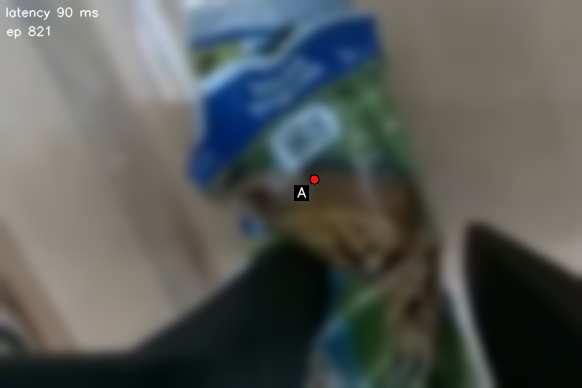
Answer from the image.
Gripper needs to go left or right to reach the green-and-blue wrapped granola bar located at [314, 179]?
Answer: left
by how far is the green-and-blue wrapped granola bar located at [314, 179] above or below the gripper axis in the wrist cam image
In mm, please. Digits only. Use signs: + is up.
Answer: +22
